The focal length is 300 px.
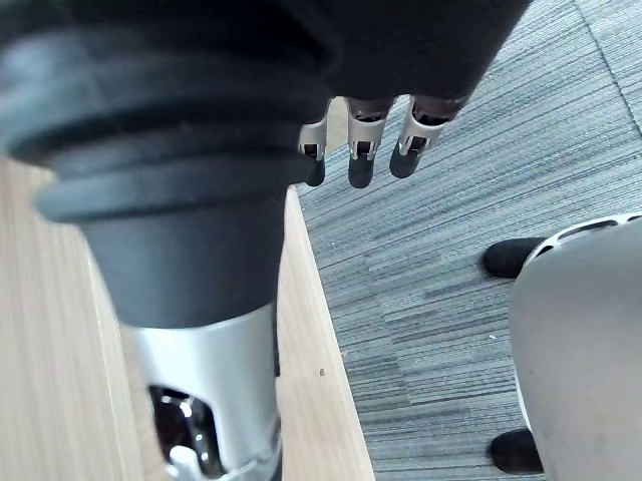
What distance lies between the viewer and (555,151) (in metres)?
0.496

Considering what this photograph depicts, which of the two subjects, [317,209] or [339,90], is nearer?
[339,90]

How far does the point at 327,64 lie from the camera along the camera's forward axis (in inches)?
2.45

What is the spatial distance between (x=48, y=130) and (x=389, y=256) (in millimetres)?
610

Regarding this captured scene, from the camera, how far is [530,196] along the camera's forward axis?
0.510m

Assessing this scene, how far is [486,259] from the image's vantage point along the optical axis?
0.532 metres

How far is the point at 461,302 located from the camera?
55.1 cm

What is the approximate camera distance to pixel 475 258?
545 millimetres

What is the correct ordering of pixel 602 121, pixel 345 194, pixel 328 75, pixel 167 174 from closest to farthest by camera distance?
pixel 167 174, pixel 328 75, pixel 602 121, pixel 345 194

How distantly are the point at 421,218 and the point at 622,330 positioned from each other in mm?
487

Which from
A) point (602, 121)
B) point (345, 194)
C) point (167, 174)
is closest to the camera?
point (167, 174)

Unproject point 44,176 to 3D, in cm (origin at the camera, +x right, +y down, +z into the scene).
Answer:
(-31.5, -8.9, 35.2)

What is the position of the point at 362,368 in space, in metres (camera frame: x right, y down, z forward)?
(0.105, 0.244, 0.634)

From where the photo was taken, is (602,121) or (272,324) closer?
(272,324)

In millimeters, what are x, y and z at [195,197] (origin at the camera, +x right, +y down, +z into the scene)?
(-18, -9, 47)

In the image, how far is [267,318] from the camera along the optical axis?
63 mm

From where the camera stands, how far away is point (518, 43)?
20.75 inches

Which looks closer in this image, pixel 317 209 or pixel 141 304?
pixel 141 304

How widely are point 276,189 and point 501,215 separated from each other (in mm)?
583

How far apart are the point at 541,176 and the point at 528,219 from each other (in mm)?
74

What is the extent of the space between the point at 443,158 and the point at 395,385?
17.83 inches

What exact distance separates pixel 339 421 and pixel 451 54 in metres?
0.639

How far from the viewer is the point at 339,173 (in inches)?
27.07
